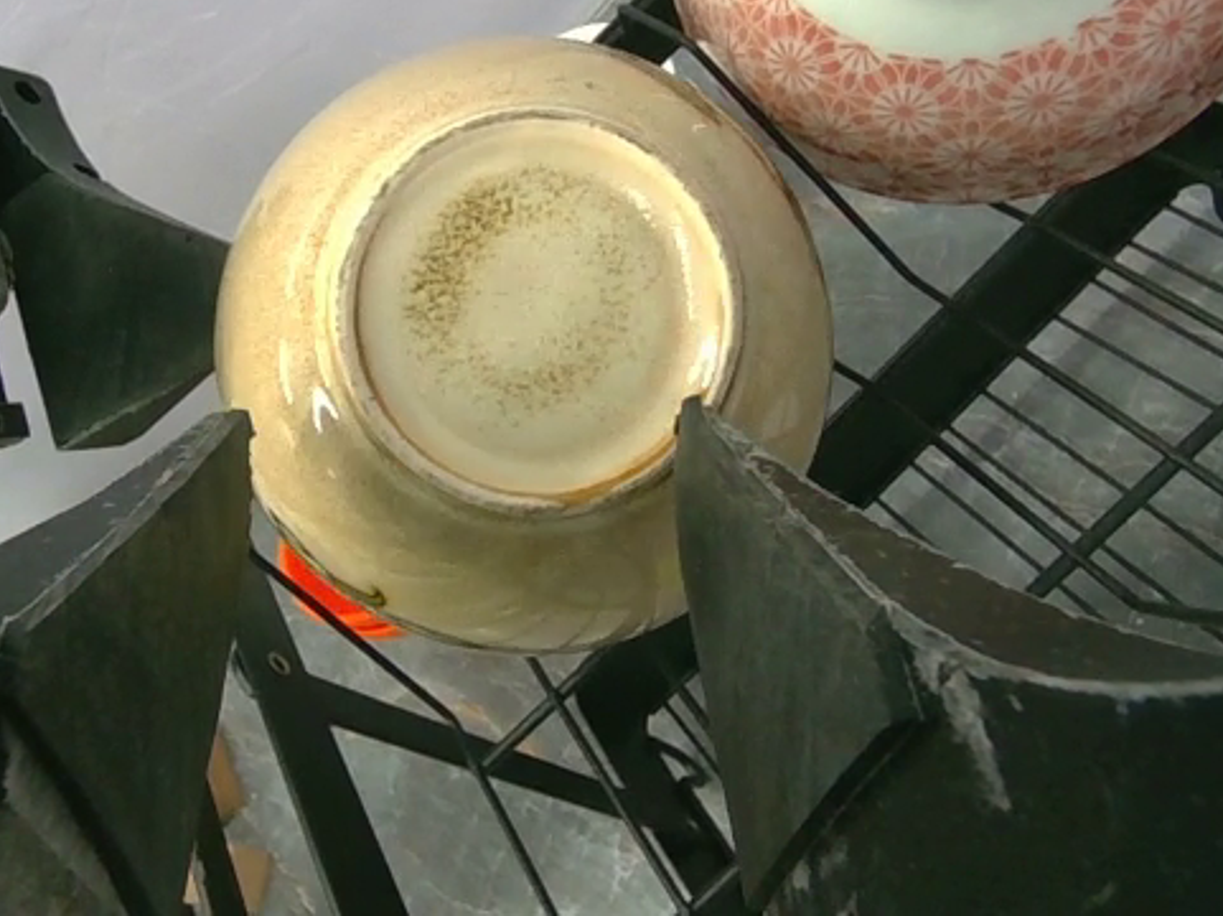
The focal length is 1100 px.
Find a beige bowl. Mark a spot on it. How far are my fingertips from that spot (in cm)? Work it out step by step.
Where the fingertips would meet: at (460, 433), depth ~ 15.0 cm
Beige bowl: at (527, 268), depth ~ 16.0 cm
Forward = object depth - fingertip depth = 16.0 - 15.0 = 1.0 cm
Right of the fingertips ~ 1.0 cm
Down from the fingertips ~ -2.3 cm
Distance = sqrt(forward**2 + right**2 + down**2) = sqrt(1.0**2 + 1.0**2 + (-2.3)**2) = 2.7 cm
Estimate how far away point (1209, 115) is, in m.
0.332
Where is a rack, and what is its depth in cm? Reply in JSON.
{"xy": [1201, 316], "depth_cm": 36.8}
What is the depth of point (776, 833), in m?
0.099
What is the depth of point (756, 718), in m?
0.105
